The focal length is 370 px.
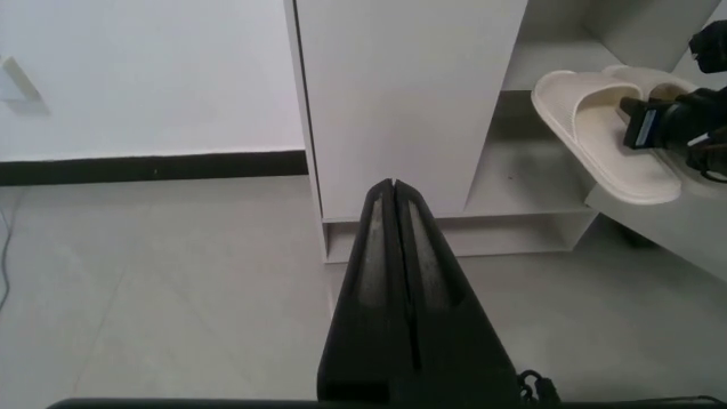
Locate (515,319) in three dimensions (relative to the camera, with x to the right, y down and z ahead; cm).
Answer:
(23.2, 17.7, 56.8)

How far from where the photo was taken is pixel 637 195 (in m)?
0.29

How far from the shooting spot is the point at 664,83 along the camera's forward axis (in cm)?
31.5

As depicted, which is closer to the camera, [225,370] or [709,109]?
[709,109]

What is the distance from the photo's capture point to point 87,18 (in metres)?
0.50

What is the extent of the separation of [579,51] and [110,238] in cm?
76.6

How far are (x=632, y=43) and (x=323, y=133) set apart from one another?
38.9 cm

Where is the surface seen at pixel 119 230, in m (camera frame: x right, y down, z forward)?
(-0.421, 0.044, 0.631)

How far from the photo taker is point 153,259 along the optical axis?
0.60 meters

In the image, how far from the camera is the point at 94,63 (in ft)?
1.79

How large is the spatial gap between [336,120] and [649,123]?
273mm

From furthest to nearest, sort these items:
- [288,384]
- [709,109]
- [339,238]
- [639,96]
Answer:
[339,238], [288,384], [639,96], [709,109]

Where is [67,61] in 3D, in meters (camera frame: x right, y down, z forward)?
(-0.435, -0.210, 0.540)

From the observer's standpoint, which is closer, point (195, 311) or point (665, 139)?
point (665, 139)

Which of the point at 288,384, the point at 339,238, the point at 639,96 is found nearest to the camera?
the point at 639,96

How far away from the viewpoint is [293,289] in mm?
576

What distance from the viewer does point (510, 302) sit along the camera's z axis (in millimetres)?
583

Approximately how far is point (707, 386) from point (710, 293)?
16.3 cm

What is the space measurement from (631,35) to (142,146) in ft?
2.45

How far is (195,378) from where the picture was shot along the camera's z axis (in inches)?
19.61

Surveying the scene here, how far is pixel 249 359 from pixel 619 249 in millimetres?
635

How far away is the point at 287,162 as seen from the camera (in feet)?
2.24

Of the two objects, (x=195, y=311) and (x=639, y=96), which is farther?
(x=195, y=311)
